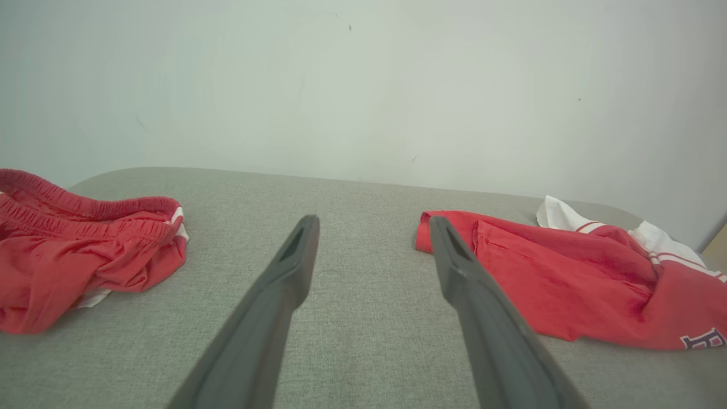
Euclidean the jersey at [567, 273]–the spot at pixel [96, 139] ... 0.855 meters.
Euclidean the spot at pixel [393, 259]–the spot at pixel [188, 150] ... 0.548 meters.
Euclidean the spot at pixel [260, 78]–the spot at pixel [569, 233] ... 0.588 meters.
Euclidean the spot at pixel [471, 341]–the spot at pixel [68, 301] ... 0.258 meters.
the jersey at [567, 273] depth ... 0.273 meters.
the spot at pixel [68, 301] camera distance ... 0.178 meters.
